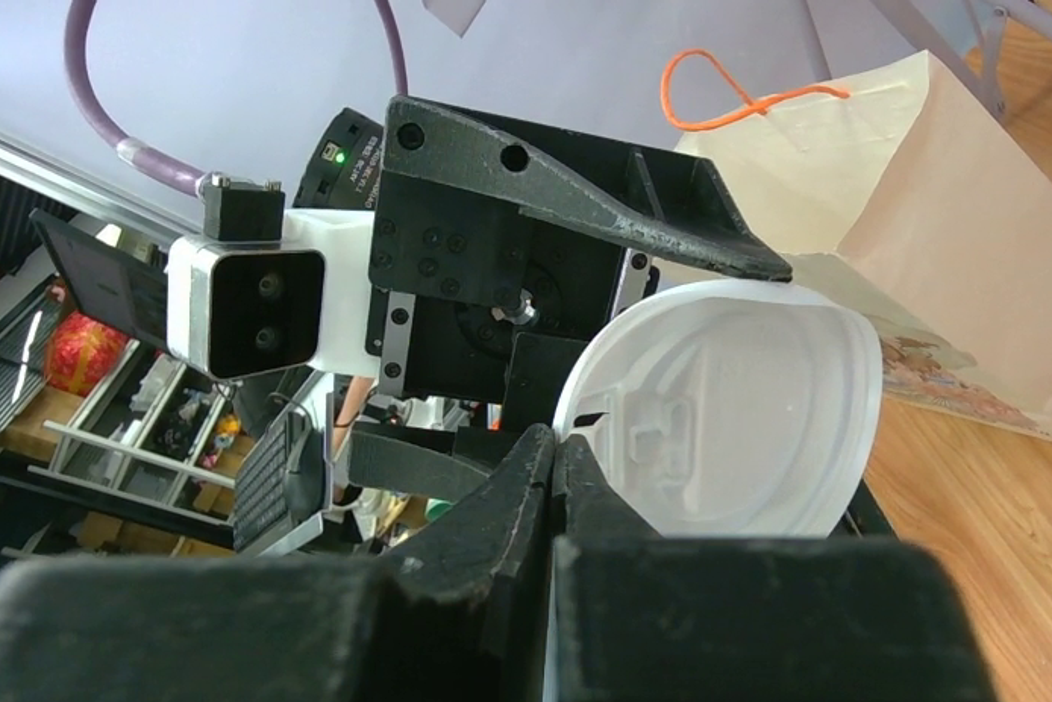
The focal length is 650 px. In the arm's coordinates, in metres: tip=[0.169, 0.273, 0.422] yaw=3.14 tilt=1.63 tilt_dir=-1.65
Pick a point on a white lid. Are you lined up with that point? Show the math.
White lid: pixel (725, 375)
Spot straight below the gripper: (742, 527)
Gap right in the picture ≈ 0.024 m, ignoring height (the point only appears left of the landing spot because of the viewpoint)
Gap up in the picture ≈ 0.023 m
Picture right, in the arm's axes = (cos(yaw), sin(yaw)) = (cos(3.14), sin(3.14)) = (-1.000, 0.002)
Picture up, in the arm's axes = (-sin(yaw), cos(yaw)) = (-0.002, -1.000)
Move = gap right * picture right + gap up * picture up = 0.024 * (-1.000, 0.002) + 0.023 * (-0.002, -1.000) = (-0.024, -0.023) m
Goal = tip + move = (0.169, 0.273) + (-0.024, -0.023) = (0.145, 0.250) m
Distance to move = sqrt((-0.024)^2 + (-0.023)^2) = 0.033 m
Lined up (within 0.02 m)? 0.033 >= 0.02, so no
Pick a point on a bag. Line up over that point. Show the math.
Bag: pixel (881, 181)
Spot straight below the gripper: (742, 527)
Gap right in the picture ≈ 0.061 m
Gap up in the picture ≈ 0.188 m
Picture right, in the arm's axes = (cos(yaw), sin(yaw)) = (cos(3.14), sin(3.14)) = (-1.000, 0.002)
Picture up, in the arm's axes = (-sin(yaw), cos(yaw)) = (-0.002, -1.000)
Move = gap right * picture right + gap up * picture up = 0.061 * (-1.000, 0.002) + 0.188 * (-0.002, -1.000) = (-0.061, -0.188) m
Goal = tip + move = (0.169, 0.273) + (-0.061, -0.188) = (0.108, 0.085) m
Distance to move = sqrt((-0.061)^2 + (-0.188)^2) = 0.198 m
Lined up already (within 0.02 m)? 0.198 >= 0.02, so no
